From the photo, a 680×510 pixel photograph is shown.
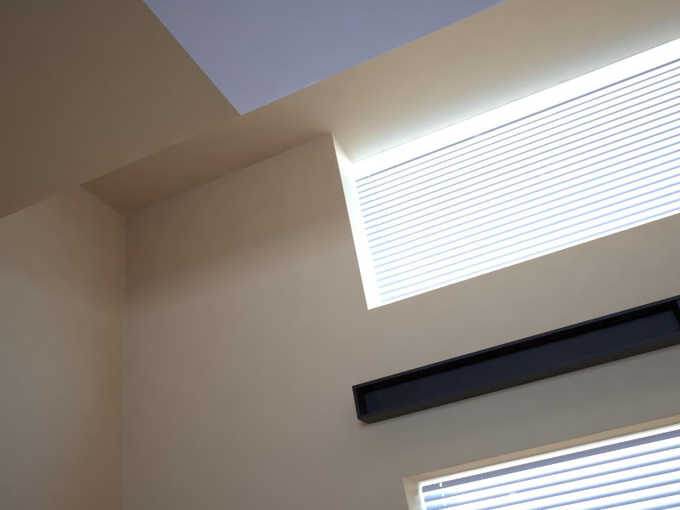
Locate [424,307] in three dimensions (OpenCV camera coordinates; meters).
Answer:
(0.57, 0.35, 4.00)

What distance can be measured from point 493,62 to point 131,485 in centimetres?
415

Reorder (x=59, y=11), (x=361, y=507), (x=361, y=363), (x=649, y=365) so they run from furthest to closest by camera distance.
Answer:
(x=361, y=363) → (x=361, y=507) → (x=649, y=365) → (x=59, y=11)

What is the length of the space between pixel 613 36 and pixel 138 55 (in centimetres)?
360

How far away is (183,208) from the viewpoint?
521 centimetres

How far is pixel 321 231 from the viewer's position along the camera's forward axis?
15.0 feet

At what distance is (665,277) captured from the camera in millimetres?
3507

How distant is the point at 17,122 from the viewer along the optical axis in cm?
278

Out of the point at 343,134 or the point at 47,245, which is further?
the point at 343,134

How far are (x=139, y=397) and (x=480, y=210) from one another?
3.01m

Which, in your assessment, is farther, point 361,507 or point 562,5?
point 562,5

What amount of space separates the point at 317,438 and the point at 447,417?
887 mm

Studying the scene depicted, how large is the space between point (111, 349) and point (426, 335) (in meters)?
2.52

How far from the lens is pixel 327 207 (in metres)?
4.63

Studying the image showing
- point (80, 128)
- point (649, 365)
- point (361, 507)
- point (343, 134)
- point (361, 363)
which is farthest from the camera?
point (343, 134)

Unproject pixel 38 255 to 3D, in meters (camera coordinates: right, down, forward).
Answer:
(-2.19, 0.00, 4.28)

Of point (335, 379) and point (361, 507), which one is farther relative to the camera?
point (335, 379)

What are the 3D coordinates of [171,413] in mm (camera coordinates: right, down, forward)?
(-1270, 1187, 4408)

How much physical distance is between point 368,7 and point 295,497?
9.62 feet

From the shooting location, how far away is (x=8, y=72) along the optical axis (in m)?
2.53

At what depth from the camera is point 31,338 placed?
396 centimetres

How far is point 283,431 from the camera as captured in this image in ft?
13.2

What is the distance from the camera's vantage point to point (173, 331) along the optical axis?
15.4ft
